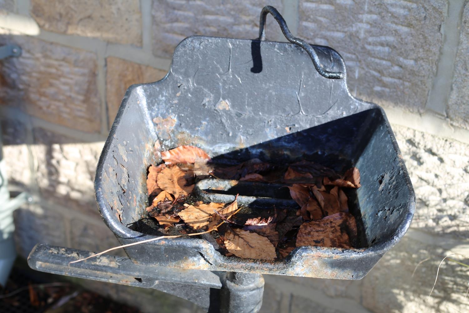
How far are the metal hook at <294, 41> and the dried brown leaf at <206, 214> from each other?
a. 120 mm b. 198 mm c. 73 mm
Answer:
b
